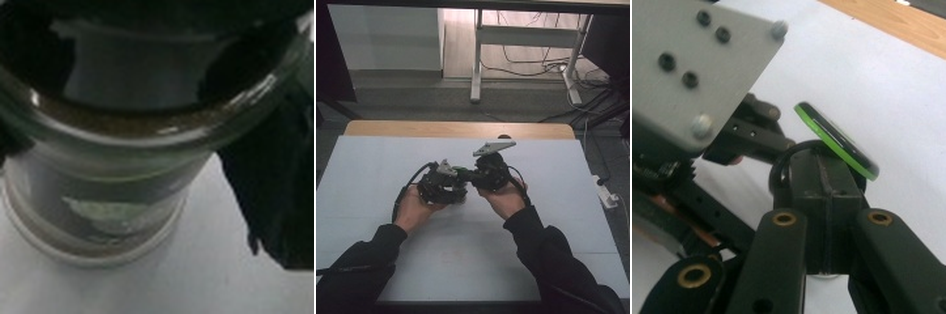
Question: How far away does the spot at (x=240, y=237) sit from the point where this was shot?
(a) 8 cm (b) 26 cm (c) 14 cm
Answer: (c) 14 cm

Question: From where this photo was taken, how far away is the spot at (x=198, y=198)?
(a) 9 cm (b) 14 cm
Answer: (b) 14 cm

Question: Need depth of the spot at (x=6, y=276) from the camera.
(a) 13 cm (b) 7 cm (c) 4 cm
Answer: (a) 13 cm

